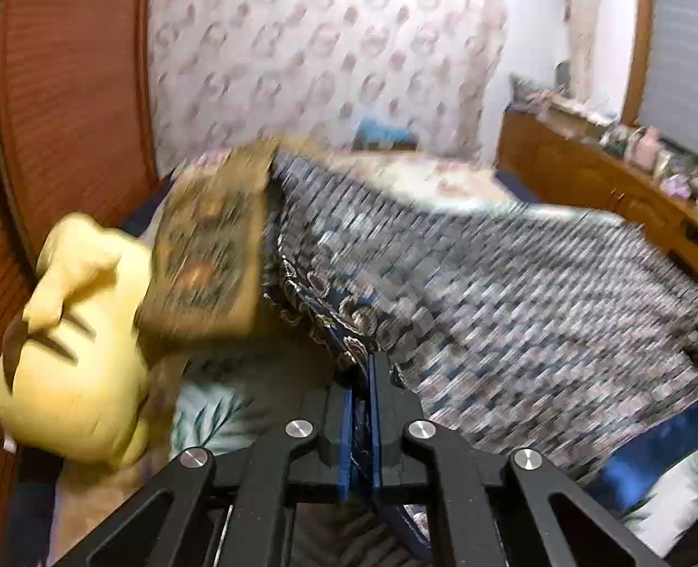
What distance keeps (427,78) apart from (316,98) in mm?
694

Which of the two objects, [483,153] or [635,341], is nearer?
[635,341]

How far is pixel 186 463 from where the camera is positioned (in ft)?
0.203

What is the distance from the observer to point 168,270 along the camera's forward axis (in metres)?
0.232

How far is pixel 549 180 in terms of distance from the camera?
168.1cm

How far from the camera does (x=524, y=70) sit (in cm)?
178.8

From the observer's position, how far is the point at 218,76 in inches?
62.48

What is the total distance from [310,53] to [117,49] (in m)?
1.264

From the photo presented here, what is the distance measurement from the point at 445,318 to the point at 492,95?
2288mm

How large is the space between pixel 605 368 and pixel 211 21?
84.33 inches

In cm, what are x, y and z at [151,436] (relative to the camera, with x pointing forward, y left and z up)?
(37.3, 26.8, -20.7)

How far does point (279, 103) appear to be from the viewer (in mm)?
1762

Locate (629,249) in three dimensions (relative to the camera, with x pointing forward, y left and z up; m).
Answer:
(0.375, -0.410, 0.048)

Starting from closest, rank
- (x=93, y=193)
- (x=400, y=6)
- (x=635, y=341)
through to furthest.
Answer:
(x=635, y=341) → (x=93, y=193) → (x=400, y=6)

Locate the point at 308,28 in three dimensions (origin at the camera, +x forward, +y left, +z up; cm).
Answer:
(151.6, 23.8, 142.0)

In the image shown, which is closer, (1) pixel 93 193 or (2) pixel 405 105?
(1) pixel 93 193

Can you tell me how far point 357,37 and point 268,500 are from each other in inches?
83.28

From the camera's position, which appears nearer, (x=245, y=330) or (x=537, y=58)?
(x=245, y=330)

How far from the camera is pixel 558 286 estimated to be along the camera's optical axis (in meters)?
0.293

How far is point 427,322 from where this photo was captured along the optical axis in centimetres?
22.5

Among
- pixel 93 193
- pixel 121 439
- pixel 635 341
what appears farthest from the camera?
pixel 93 193

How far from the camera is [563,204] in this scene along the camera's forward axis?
159.5 cm

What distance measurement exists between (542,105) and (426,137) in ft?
2.565
